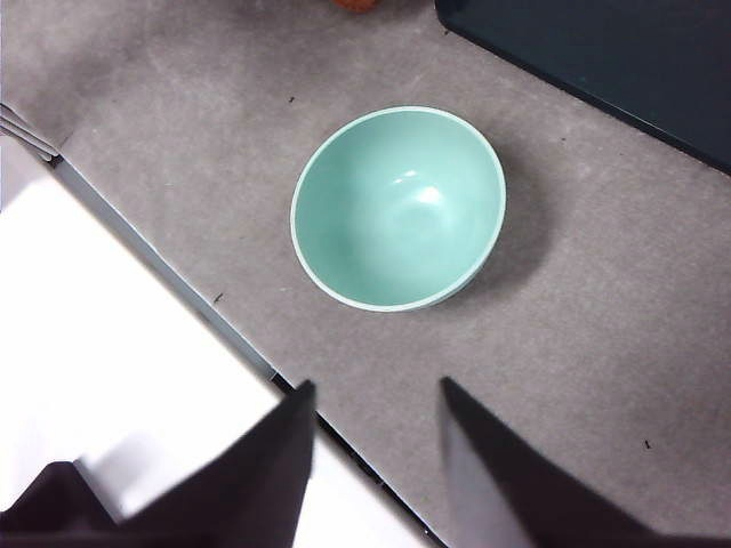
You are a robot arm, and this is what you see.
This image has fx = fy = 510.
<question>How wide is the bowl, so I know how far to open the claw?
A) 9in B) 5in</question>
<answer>B) 5in</answer>
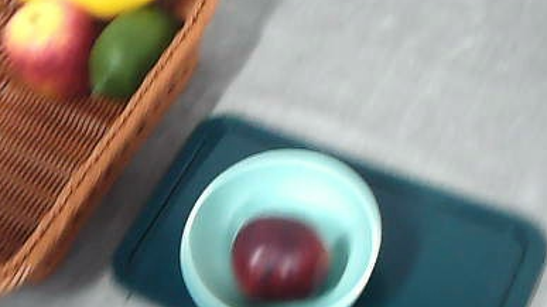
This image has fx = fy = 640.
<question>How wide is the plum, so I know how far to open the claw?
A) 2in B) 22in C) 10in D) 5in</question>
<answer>A) 2in</answer>
